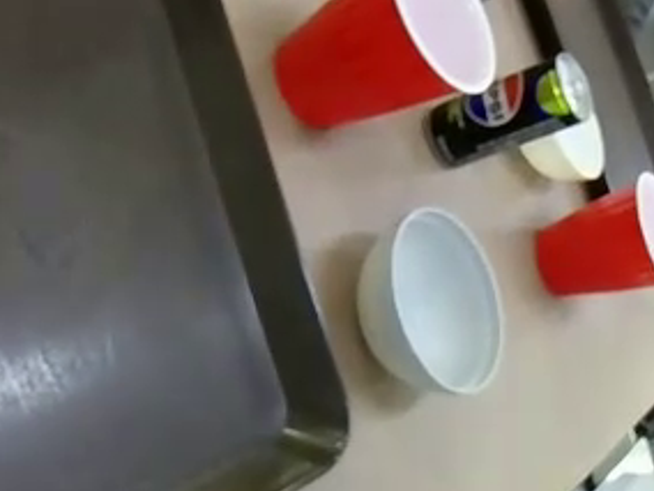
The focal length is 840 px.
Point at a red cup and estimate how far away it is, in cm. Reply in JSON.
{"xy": [404, 38], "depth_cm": 41.5}
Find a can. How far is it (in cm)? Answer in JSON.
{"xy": [526, 107], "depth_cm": 55.6}
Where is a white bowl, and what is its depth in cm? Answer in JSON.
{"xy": [454, 340], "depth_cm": 54.2}
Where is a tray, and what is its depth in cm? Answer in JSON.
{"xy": [14, 328], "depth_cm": 30.6}
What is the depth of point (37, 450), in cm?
30.2
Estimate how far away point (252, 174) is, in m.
0.416
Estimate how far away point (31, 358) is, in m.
0.309
